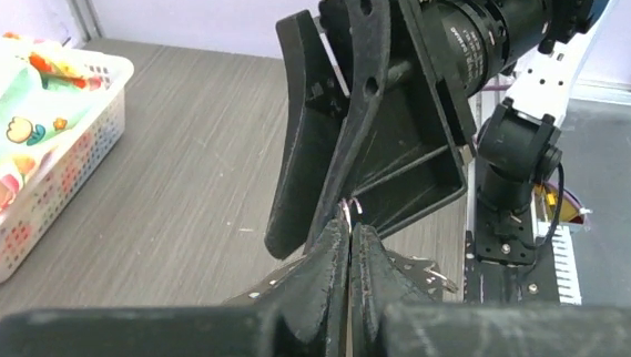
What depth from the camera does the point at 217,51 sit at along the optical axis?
2.920 ft

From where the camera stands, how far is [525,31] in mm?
248

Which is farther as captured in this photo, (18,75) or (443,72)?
(18,75)

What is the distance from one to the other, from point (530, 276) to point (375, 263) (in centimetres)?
49.3

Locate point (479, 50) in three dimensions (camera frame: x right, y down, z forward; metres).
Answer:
(0.081, -0.063, 0.229)

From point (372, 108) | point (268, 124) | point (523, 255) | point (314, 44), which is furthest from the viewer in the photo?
point (268, 124)

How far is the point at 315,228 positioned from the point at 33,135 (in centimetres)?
47.8

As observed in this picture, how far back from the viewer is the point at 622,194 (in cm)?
60.8

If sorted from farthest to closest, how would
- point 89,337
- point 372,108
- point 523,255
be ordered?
point 523,255
point 372,108
point 89,337

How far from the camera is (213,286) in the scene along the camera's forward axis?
1.798ft

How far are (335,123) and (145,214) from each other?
454mm

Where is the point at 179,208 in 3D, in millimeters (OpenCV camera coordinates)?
(-173, 39, 629)

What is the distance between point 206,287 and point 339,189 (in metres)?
0.393

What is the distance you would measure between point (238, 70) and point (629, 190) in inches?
25.12

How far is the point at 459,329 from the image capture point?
0.033m

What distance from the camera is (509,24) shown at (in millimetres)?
239

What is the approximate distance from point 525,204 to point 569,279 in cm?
10.3

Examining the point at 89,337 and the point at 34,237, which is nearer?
the point at 89,337

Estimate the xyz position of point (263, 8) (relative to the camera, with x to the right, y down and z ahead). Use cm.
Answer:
(-8.8, -29.4, 83.4)

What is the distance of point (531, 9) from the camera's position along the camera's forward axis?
0.818ft

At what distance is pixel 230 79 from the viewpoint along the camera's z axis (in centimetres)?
83.1

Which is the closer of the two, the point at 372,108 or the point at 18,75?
the point at 372,108

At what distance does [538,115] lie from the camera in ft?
1.598
